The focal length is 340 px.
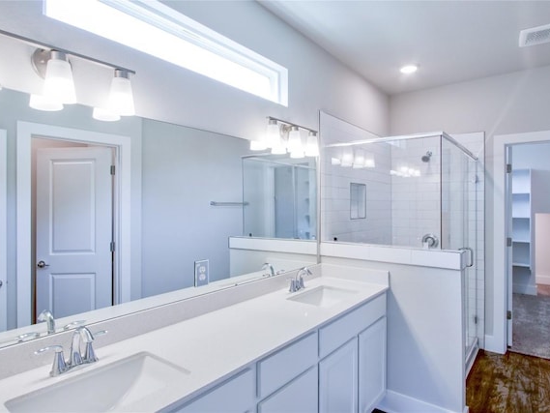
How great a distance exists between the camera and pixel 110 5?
1.51 meters

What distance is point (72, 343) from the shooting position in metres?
1.20

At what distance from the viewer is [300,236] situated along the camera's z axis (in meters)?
2.55

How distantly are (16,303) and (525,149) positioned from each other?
21.3ft

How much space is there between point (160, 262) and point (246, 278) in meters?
0.59

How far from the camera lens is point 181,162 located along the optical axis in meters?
1.76

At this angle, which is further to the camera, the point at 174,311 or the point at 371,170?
the point at 371,170

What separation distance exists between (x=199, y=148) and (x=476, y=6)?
197 centimetres

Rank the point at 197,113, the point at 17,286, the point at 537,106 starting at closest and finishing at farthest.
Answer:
the point at 17,286 < the point at 197,113 < the point at 537,106

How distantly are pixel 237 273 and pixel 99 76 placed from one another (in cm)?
123

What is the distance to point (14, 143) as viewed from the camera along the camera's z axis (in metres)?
1.20

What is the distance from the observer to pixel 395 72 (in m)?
3.16

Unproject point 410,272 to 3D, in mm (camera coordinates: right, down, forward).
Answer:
(916, 444, 2240)

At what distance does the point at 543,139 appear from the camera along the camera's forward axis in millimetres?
2968

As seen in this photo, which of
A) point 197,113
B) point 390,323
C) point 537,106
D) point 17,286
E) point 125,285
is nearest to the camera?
point 17,286

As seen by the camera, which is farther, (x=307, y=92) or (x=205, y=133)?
(x=307, y=92)

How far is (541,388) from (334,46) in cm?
309

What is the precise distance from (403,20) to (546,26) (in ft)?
3.38

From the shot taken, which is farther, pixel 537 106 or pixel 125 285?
pixel 537 106

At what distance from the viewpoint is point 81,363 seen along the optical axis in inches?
47.2

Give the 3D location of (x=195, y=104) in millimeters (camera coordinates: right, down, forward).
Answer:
(-426, -548, 1824)

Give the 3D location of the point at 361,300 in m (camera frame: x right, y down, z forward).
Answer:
(0.51, 0.56, 1.98)

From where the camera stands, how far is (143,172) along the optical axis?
1.59m
